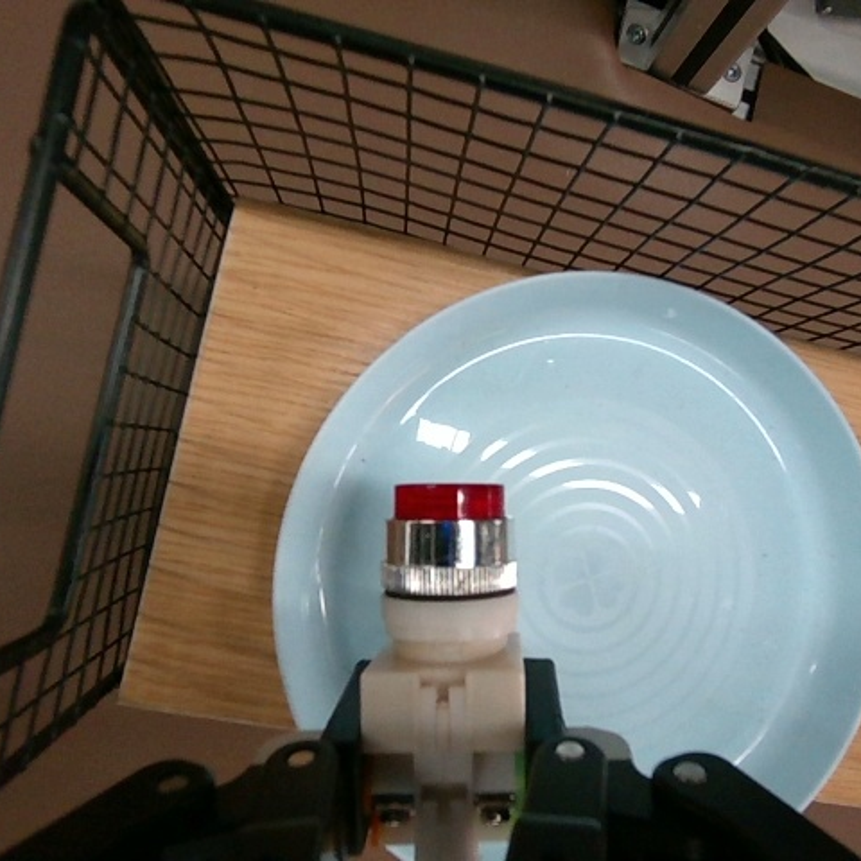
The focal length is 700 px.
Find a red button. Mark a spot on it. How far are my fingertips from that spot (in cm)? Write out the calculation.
Where the fingertips would meet: pixel (455, 701), depth ≈ 16.4 cm
Red button: pixel (415, 501), depth ≈ 13.7 cm
Ahead = object depth − fingertip depth = 13.7 − 16.4 = -2.7 cm
Right of the fingertips ≈ -0.6 cm
Down from the fingertips ≈ -5.0 cm
Distance = √(ahead² + right² + down²) = √((-2.7)² + (-0.6)² + (-5.0)²) = 5.7 cm
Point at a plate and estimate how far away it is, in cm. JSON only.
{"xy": [695, 503], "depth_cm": 23.0}
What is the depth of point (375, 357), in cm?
21.5
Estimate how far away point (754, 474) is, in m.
0.232
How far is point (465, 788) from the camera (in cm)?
12.2
